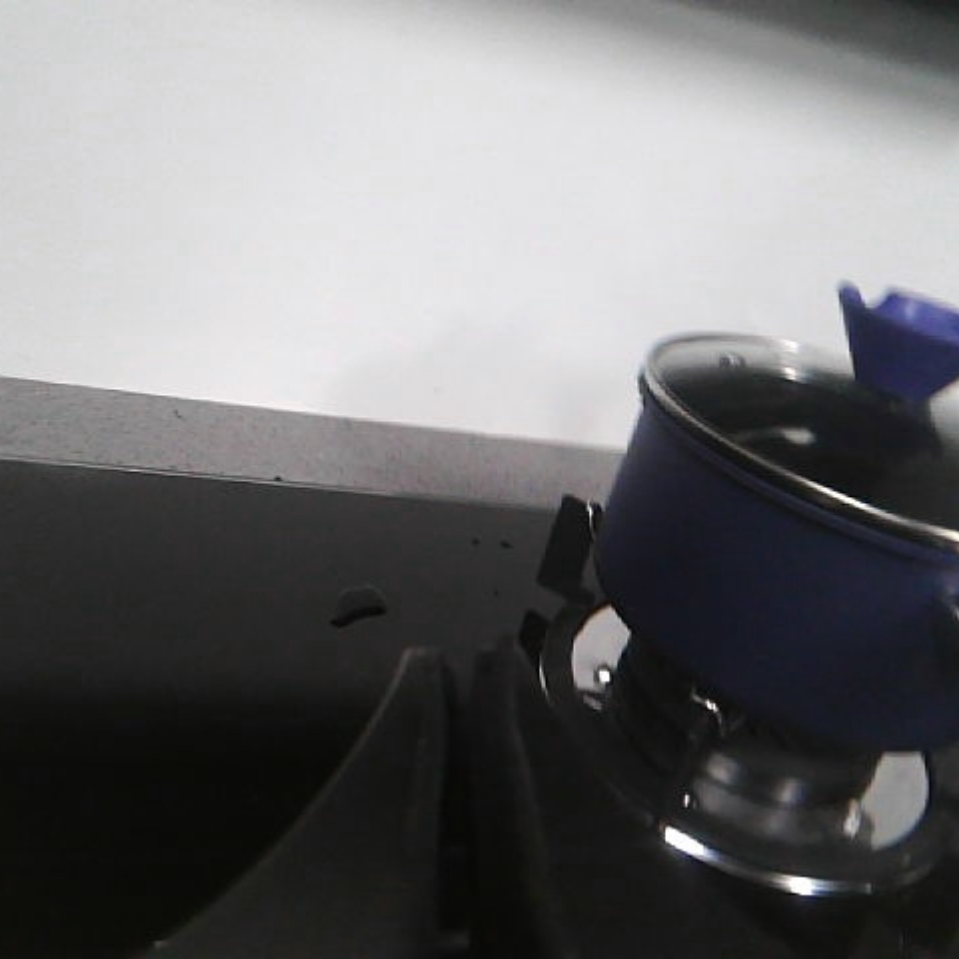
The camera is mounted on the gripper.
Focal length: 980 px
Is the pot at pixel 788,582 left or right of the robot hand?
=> right
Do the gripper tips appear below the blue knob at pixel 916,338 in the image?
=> yes
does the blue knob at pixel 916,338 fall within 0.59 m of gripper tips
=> yes
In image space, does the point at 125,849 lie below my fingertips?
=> yes
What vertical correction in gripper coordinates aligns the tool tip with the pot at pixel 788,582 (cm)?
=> down: 7.5
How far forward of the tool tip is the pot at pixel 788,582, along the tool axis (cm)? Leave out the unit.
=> 17.0
